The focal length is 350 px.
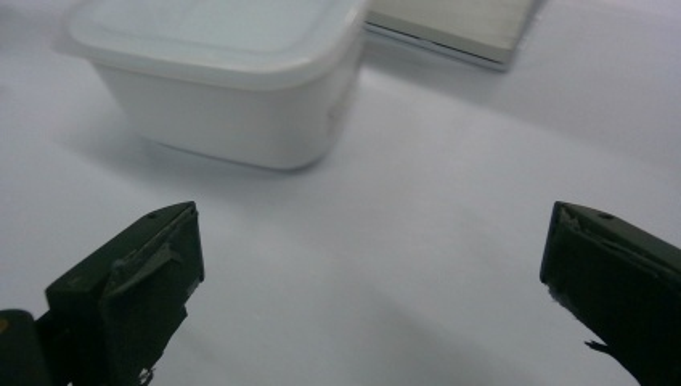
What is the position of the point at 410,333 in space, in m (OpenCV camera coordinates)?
(0.027, 0.054, 0.134)

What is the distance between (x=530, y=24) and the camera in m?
0.25

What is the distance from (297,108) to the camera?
0.486ft

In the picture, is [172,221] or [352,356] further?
[352,356]

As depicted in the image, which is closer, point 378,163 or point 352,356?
point 352,356

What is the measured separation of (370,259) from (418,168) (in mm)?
60

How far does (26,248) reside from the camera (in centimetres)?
15.7

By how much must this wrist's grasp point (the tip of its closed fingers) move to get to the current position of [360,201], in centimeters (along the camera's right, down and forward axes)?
(0.1, -0.2, 6.0)

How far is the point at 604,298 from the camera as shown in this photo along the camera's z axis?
0.229ft

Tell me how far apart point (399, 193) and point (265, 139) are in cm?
7.0

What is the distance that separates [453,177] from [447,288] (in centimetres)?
6.1

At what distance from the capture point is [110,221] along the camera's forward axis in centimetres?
16.6

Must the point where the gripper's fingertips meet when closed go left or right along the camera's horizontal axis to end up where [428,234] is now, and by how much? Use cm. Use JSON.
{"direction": "right", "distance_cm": 3.2}

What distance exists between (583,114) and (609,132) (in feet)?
0.06

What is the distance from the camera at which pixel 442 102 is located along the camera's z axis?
0.22m

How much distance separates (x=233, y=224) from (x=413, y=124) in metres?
0.12

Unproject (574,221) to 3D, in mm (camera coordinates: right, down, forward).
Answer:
(53, 6, 78)

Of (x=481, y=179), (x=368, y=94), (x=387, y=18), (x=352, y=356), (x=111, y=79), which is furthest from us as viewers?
(x=387, y=18)

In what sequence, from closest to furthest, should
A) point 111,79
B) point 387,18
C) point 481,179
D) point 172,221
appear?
point 172,221
point 111,79
point 481,179
point 387,18

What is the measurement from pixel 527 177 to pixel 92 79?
0.919ft

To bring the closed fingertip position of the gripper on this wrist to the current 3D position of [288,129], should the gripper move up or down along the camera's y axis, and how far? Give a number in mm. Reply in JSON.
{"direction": "up", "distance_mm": 35}

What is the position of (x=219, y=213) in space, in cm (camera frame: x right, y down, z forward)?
(-5.8, 1.0, 16.9)

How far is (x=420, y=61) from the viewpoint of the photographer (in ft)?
0.80

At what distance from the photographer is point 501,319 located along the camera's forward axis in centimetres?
13.6

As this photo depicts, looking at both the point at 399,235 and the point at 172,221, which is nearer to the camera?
the point at 172,221

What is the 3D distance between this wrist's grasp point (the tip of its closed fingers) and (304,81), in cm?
5.8

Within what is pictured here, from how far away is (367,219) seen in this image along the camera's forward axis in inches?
6.54
